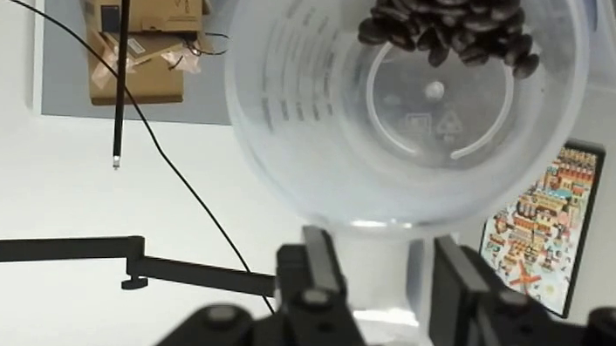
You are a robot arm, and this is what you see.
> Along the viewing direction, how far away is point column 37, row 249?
80.8 centimetres
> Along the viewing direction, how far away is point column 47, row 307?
247.0 centimetres
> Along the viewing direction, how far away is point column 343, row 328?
11.5 centimetres
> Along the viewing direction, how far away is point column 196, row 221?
255.5 centimetres
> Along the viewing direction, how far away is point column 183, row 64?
210.7 centimetres
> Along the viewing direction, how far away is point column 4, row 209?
228.2 centimetres
